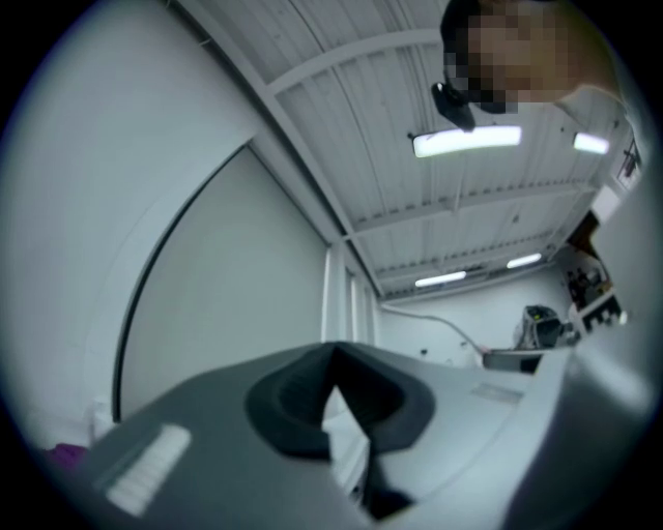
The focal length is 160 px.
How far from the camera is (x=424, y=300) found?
13.266ft

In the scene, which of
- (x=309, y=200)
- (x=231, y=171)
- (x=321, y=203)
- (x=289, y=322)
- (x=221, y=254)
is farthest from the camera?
(x=321, y=203)

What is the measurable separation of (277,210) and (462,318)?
491.8cm

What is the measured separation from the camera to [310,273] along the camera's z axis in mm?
1565

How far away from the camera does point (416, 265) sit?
10.462 ft

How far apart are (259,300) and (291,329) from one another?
37.5 centimetres

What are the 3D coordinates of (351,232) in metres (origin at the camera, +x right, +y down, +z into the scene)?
(0.271, -0.437, 2.088)

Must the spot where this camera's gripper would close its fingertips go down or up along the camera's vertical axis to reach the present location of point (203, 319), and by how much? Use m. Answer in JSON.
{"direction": "down", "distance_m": 0.192}

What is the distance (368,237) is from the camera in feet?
8.194

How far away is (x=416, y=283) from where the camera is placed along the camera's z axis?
10.807 feet

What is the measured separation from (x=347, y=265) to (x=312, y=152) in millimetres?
1767

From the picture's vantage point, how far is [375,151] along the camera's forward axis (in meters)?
1.340

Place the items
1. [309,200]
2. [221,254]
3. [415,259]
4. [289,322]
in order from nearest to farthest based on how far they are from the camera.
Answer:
[221,254], [289,322], [309,200], [415,259]

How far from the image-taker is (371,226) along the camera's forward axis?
6.780 feet

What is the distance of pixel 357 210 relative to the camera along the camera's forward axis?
2027 mm

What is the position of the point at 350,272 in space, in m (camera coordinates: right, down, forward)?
(0.344, 0.153, 2.826)

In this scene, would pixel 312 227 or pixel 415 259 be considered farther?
pixel 415 259

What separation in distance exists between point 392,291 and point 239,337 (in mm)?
4392

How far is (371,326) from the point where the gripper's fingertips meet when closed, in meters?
3.295

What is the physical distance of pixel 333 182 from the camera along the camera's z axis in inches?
65.95

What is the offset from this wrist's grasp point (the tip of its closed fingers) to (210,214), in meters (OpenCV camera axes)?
(-0.641, -0.314, 0.570)

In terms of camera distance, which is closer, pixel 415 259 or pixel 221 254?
pixel 221 254

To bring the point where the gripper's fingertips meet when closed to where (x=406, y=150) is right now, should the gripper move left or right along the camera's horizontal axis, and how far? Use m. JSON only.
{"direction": "right", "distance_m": 0.753}

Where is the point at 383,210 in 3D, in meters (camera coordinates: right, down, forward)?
(0.709, -0.735, 2.010)

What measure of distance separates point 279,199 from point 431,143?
1.377 metres

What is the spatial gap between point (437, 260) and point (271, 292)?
3.369 metres
